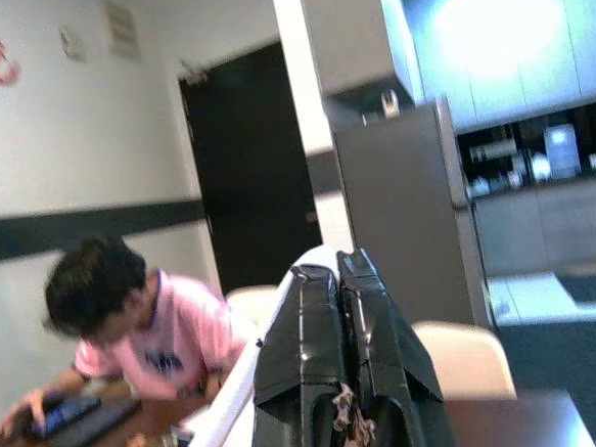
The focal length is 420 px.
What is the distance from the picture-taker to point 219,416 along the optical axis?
0.099 m

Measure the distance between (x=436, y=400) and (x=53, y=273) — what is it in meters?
0.920

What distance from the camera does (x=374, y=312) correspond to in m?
0.079

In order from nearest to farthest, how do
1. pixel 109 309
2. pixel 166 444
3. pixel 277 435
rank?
pixel 277 435 → pixel 166 444 → pixel 109 309

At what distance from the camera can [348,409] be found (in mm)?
68

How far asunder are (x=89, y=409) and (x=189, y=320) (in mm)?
265

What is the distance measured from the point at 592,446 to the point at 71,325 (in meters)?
0.849

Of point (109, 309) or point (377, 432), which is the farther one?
point (109, 309)

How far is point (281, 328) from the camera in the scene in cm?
7.7

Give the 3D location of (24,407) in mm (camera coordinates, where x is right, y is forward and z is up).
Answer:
(-556, 826, -373)

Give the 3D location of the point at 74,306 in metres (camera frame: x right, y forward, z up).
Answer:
(-0.439, 0.796, -0.162)

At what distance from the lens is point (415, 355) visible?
7.4 cm

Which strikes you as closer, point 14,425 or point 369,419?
point 369,419

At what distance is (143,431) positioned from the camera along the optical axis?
0.724 meters

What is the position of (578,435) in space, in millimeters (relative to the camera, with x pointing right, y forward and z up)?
(329, 493, -248)

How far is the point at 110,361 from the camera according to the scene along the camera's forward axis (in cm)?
106.4

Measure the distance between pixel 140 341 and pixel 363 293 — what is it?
1.044 m

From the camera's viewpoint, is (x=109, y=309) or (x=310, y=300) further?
(x=109, y=309)

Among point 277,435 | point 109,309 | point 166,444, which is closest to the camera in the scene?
point 277,435

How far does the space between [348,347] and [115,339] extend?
36.83 inches

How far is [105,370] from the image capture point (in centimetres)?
107.5

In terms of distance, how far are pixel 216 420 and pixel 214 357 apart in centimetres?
88.2

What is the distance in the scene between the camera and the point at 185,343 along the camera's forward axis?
38.13 inches
